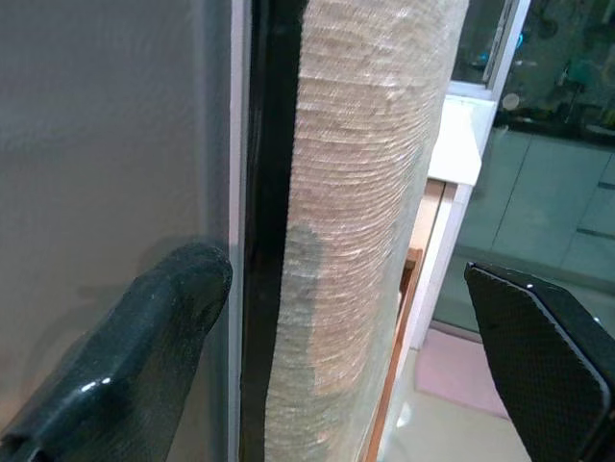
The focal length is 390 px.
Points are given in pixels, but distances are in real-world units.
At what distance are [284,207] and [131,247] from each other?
47mm

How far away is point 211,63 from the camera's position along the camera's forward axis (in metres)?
0.08

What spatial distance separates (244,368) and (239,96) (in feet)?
0.27

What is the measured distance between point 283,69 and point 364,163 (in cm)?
2.7

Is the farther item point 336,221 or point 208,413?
point 208,413

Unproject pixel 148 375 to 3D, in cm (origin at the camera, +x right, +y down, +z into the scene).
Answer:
(-2.5, 2.2, 6.2)

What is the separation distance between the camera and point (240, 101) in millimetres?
85

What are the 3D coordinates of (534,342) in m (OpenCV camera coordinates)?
(0.042, 0.020, 0.073)

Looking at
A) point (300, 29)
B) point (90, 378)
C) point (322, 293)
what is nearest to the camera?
point (90, 378)

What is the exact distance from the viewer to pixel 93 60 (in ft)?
0.28

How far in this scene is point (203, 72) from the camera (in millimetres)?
83

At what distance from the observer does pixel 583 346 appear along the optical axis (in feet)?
0.21

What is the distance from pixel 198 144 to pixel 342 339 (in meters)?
0.07

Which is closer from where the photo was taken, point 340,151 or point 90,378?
point 90,378

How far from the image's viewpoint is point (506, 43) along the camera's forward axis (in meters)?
1.00

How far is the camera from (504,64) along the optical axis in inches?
40.20

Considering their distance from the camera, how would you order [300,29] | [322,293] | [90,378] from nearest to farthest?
[90,378] → [300,29] → [322,293]

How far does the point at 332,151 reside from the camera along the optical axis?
88mm

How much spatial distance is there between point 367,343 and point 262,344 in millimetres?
37

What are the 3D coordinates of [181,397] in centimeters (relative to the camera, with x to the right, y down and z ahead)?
(-2.5, 3.2, 7.7)

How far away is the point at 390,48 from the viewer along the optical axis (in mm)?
81

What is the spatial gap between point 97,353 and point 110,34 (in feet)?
0.21

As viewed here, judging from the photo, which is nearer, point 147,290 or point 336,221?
point 147,290
